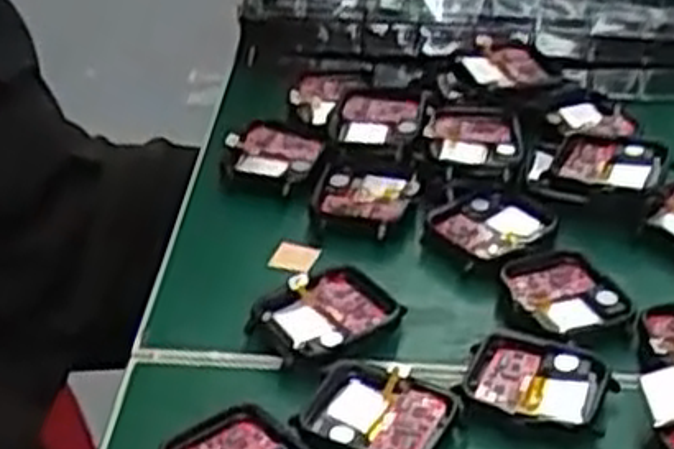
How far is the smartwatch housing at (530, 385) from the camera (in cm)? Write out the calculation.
Opposite edges: (470, 356), (604, 401)
Real size ≈ 4.5 cm
Size in the image = √((604 - 470)² + (401 - 356)²) = 141 px
Focal length ≈ 1140 px
Distance = focal length · real size / size in the image = 1140 · 4.5 / 141 = 36.4 cm
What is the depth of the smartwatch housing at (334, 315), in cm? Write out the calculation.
Opposite edges: (264, 346), (379, 285)
Real size ≈ 4.4 cm
Size in the image = √((379 - 264)² + (346 - 285)²) = 130 px
Distance = focal length · real size / size in the image = 1140 · 4.4 / 130 = 38.6 cm
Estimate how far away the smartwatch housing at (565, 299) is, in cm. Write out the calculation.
Opposite edges: (501, 304), (632, 304)
Real size ≈ 4.6 cm
Size in the image = 632 - 501 = 131 px
Distance = focal length · real size / size in the image = 1140 · 4.6 / 131 = 40.0 cm
